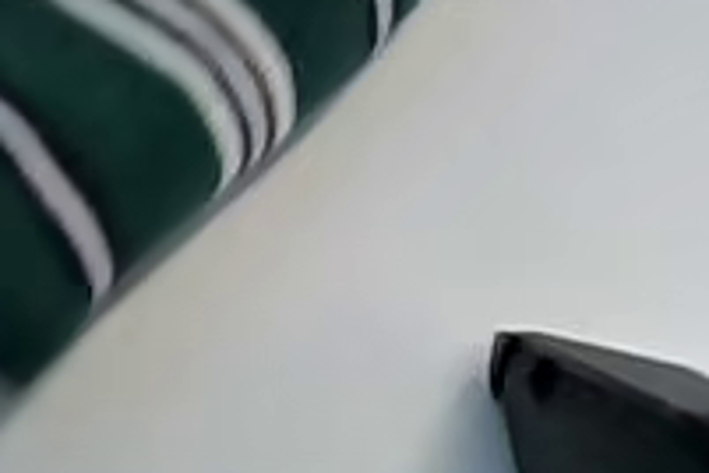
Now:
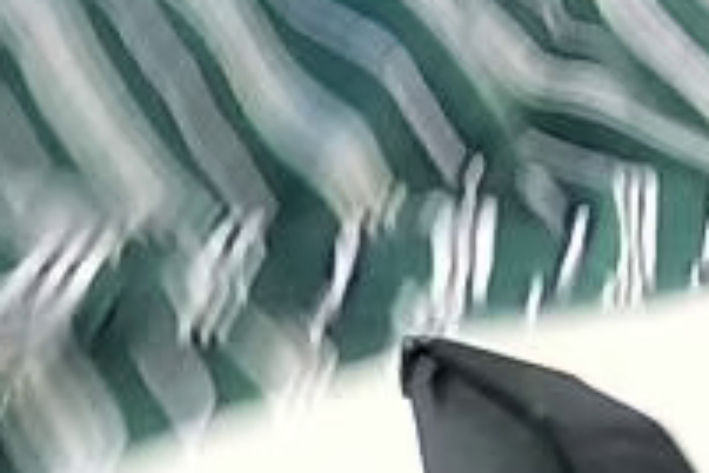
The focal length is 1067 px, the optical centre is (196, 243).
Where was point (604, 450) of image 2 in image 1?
on the gripper
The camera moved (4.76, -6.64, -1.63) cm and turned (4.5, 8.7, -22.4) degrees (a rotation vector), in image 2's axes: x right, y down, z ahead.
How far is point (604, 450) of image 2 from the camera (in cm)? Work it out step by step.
Same point in image 1: it moves with the camera, so can't triangulate
Depth by eye ≈ 7.3 cm
